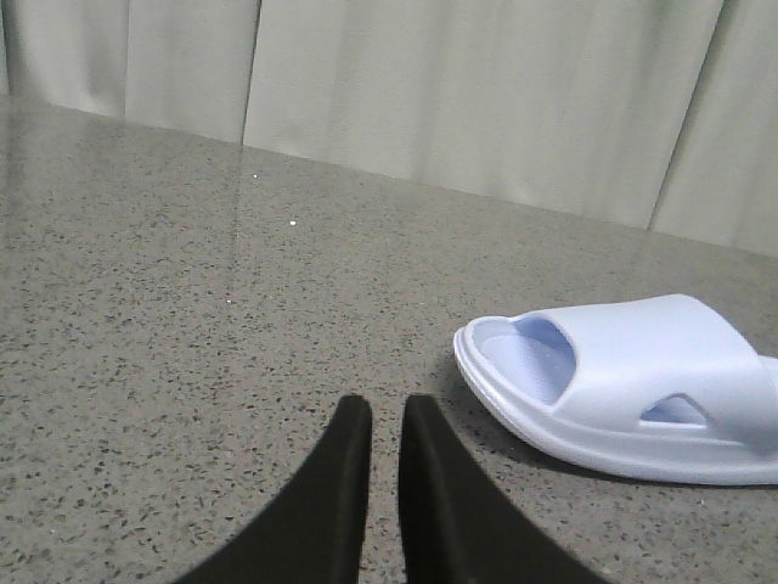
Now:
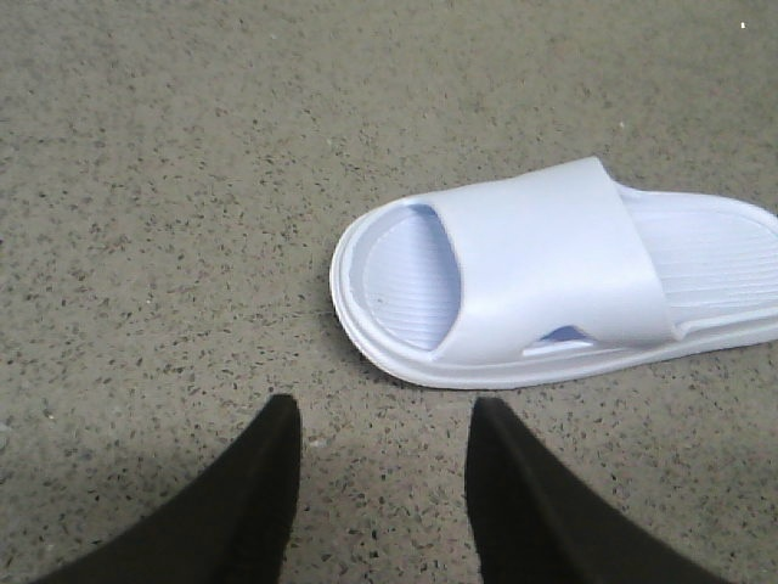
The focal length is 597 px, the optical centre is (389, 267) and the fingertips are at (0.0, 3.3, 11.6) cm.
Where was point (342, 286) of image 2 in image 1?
[466, 344]
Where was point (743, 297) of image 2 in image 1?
out of view
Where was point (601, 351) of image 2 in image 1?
[716, 441]
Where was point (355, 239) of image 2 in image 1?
[474, 323]
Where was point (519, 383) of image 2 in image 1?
[637, 470]
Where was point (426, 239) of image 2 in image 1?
[532, 346]
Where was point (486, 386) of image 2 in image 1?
[604, 466]
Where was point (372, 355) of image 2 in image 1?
[496, 401]
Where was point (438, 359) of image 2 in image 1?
[558, 412]
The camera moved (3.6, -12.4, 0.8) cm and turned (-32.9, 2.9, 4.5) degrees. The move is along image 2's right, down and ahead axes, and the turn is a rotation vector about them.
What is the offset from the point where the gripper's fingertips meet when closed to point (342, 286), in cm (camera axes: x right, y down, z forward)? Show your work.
Match in image 1: (466, 344)
Lens distortion: small
Without the rotation = (466, 344) rotated by (32.9, -2.9, -4.5) degrees = (432, -24)
Shift in y = -24 − 286 = -310 px
Pixels from centre = -24 − 267 = -291 px
Depth = (focal length × move down − pixels from centre × move ahead) / shift = (597 × (-12.4) − (-291) × 0.8) / (-310) = (-7402.8 − (-232.8)) / (-310) = -7170 / (-310) = 23.1 cm
Right of the camera = (x − centre x) × depth / focal length = (342 − 389) × 23.1 / 597 = -1.8 cm
Down from the camera = (y − centre y) × depth / focal length = (286 − 267) × 23.1 / 597 = 0.7 cm
From the fingertips = (right, down, depth) − fingertips = (-1.8, 0.7, 23.1) − (0.0, 3.3, 11.6) = (-1.8, -2.6, 11.5) cm
If I closed now, would that point be between the fingertips? no
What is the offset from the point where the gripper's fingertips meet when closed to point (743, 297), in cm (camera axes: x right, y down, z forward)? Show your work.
Match in image 1: out of view, so can't triangulate
Depth by eye ≈ 25.7 cm
Right of the camera ≈ 15.0 cm
Down from the camera ≈ 1.3 cm
From the fingertips = (right, down, depth) − fingertips = (15.0, 1.3, 25.7) − (0.0, 3.3, 11.6) = (15.0, -2.0, 14.1) cm
If I closed now, would that point be between the fingertips? no
